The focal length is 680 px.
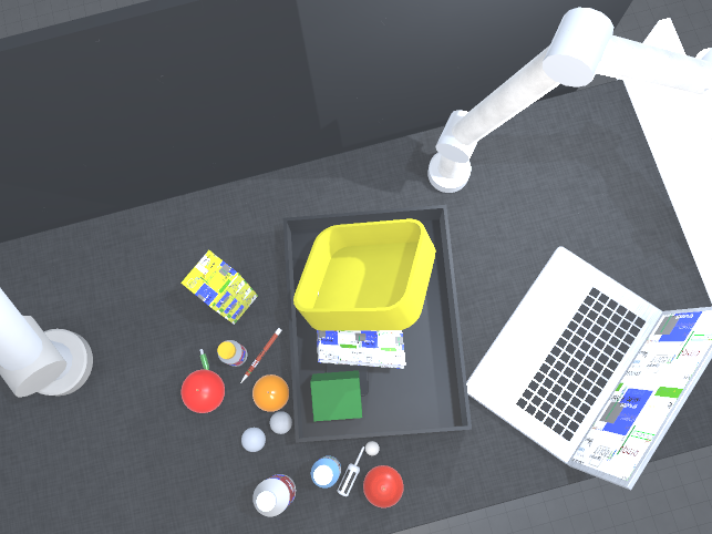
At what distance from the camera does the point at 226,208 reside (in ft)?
4.338

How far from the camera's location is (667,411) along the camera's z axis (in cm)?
102.9

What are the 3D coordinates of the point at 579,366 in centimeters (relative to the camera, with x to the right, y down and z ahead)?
(40.4, 17.9, 123.0)

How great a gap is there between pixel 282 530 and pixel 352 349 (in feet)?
1.146

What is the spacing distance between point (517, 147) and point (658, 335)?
1.432 feet

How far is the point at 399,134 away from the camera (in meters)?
1.606

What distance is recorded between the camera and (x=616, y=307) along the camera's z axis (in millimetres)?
1251

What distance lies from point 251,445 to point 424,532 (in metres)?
0.918

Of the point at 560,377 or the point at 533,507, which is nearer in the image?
the point at 560,377

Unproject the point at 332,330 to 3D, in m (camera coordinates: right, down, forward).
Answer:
(-0.040, 0.109, 1.153)

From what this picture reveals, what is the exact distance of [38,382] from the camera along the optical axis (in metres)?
1.117

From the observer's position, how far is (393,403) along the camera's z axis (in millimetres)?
1229

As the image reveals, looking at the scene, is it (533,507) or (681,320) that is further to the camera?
(533,507)

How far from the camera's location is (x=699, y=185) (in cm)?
120.2

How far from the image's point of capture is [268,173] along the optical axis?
133.7cm

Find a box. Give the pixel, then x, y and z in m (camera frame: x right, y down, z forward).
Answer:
(219, 287), at (-0.220, 0.033, 1.087)

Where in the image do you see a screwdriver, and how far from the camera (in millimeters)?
(350,476), 1183 millimeters

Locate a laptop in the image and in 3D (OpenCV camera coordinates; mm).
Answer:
(596,368), at (433, 183, 1227)

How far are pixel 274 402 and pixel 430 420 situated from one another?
0.283 meters
